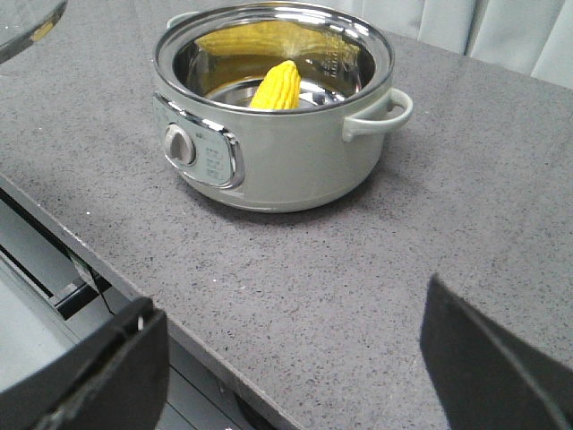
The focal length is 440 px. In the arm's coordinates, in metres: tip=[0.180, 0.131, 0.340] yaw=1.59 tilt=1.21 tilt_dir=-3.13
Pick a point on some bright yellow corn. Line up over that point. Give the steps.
Bright yellow corn: pixel (279, 89)
Where the gripper would land: below the picture
Gap right in the picture ≈ -0.010 m
Gap up in the picture ≈ 0.376 m
Picture right, in the arm's axes = (cos(yaw), sin(yaw)) = (cos(1.59), sin(1.59)) = (-0.019, 1.000)
Picture up, in the arm's axes = (-sin(yaw), cos(yaw)) = (-1.000, -0.019)
Move = gap right × picture right + gap up × picture up = -0.010 × (-0.019, 1.000) + 0.376 × (-1.000, -0.019) = (-0.376, -0.017) m
New position = tip + move = (0.180, 0.131) + (-0.376, -0.017) = (-0.196, 0.114) m
Length of the move = √((-0.376)² + (-0.017)²) = 0.376 m
Lined up already (within 0.02 m)? 0.376 ≥ 0.02, so no
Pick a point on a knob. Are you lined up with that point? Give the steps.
Knob: pixel (180, 148)
Where the gripper would land: below the picture
Gap right in the picture ≈ -0.100 m
Gap up in the picture ≈ 0.273 m
Picture right, in the arm's axes = (cos(yaw), sin(yaw)) = (cos(1.59), sin(1.59)) = (-0.019, 1.000)
Picture up, in the arm's axes = (-sin(yaw), cos(yaw)) = (-1.000, -0.019)
Move = gap right × picture right + gap up × picture up = -0.100 × (-0.019, 1.000) + 0.273 × (-1.000, -0.019) = (-0.271, -0.105) m
New position = tip + move = (0.180, 0.131) + (-0.271, -0.105) = (-0.091, 0.026) m
Length of the move = √((-0.271)² + (-0.105)²) = 0.291 m
Lined up (within 0.02 m)? 0.291 ≥ 0.02, so no
